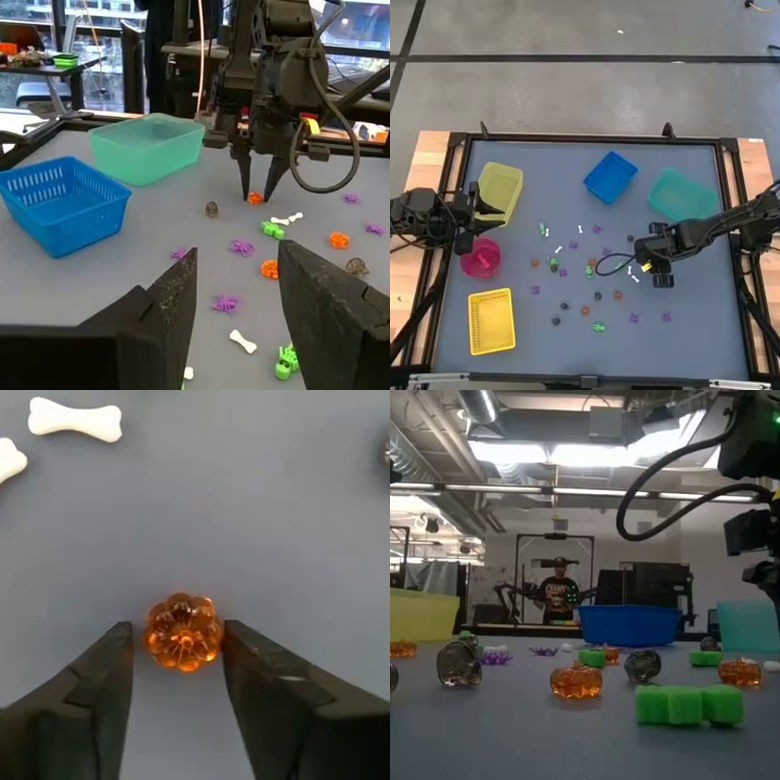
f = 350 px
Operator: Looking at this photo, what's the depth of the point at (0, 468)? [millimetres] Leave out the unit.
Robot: 89
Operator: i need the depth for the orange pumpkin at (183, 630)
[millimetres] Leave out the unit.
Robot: 99
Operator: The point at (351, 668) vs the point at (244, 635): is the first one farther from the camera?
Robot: Yes.
